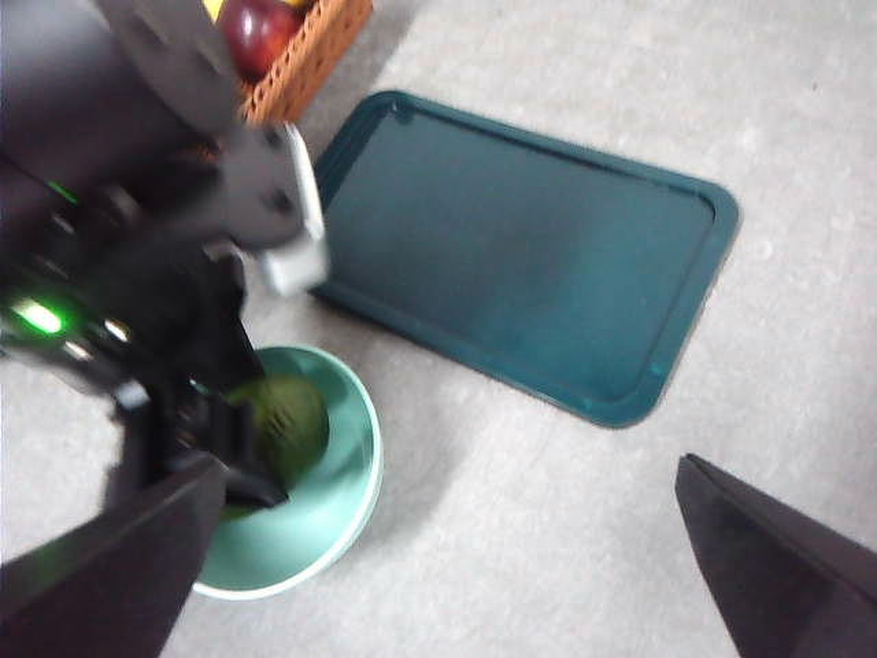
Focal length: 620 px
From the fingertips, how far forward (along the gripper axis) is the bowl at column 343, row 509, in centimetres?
17.0 centimetres.
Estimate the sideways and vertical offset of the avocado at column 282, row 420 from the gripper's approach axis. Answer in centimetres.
Left by 7.7 centimetres, then down by 7.1 centimetres.
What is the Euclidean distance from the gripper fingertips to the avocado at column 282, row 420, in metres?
0.180 metres.
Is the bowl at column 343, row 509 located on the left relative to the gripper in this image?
Yes.
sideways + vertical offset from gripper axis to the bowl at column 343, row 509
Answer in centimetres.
Left by 5.7 centimetres, then down by 13.9 centimetres.
